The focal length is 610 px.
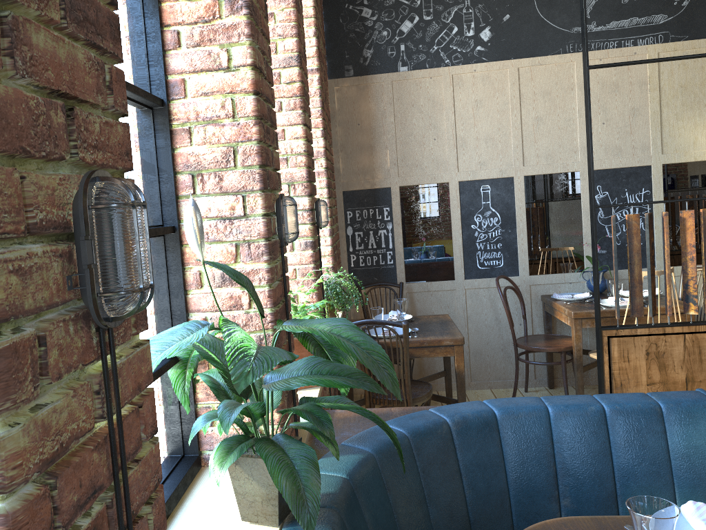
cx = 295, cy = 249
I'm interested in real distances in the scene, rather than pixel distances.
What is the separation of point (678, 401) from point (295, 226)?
4.42 feet

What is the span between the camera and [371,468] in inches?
66.6

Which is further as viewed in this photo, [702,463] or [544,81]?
[544,81]

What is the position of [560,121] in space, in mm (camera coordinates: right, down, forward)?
(2000, -966, 4580)

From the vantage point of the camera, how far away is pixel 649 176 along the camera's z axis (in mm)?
4528

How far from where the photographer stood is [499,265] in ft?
15.5

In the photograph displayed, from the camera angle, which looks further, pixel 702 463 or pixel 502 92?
pixel 502 92

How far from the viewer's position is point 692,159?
448 cm

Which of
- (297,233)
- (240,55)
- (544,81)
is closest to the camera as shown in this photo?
(240,55)

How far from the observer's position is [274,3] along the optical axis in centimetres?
280

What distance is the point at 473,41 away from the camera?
463 cm

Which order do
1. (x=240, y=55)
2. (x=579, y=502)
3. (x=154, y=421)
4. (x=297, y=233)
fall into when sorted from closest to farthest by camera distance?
(x=154, y=421) < (x=240, y=55) < (x=297, y=233) < (x=579, y=502)

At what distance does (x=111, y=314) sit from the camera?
1.91 feet

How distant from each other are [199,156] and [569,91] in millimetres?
3827

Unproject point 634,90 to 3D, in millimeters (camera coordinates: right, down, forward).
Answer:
(2510, -1178, 4499)

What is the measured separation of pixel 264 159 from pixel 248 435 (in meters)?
0.72

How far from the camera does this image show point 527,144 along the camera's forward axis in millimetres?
4622

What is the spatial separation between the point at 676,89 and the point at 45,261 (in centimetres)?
510

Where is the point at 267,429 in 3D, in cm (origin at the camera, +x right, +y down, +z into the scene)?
(-6, 40, 134)

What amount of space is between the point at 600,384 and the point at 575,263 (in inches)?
72.8

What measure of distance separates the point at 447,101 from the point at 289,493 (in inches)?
158

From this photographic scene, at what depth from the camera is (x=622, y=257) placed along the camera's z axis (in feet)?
15.1

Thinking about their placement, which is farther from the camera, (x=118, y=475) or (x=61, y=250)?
(x=118, y=475)
